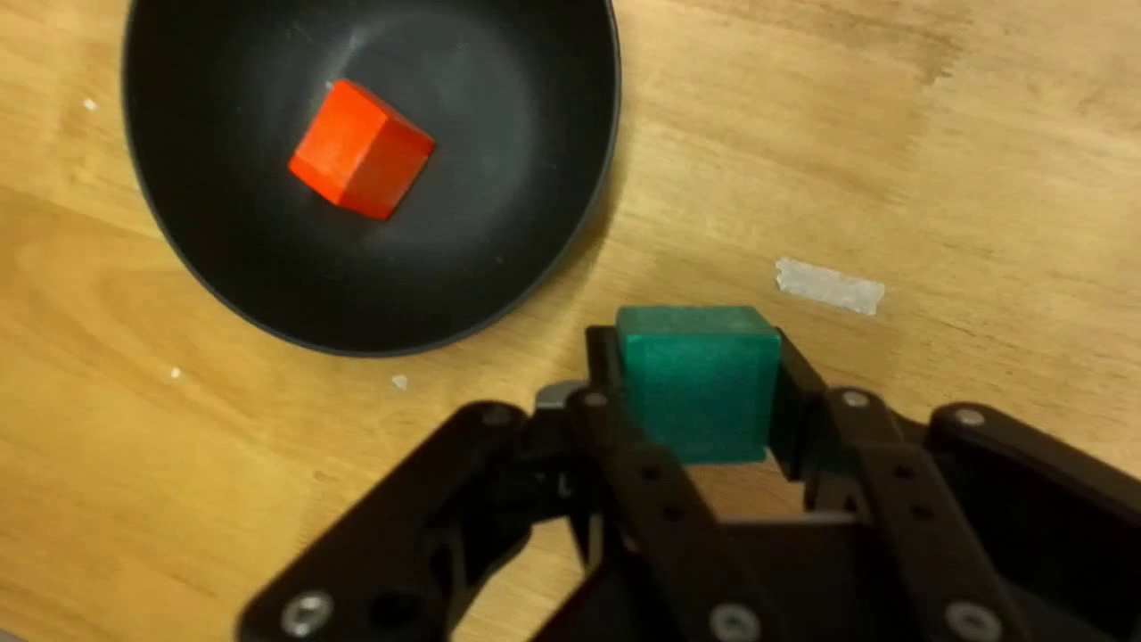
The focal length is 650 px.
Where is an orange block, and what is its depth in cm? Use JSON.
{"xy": [357, 147], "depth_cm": 23.4}
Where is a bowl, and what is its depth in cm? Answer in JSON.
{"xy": [481, 224], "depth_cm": 26.8}
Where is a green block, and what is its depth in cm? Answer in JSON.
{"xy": [698, 393], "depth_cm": 15.0}
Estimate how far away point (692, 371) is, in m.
0.148
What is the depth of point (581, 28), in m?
0.220
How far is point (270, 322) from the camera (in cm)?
22.6
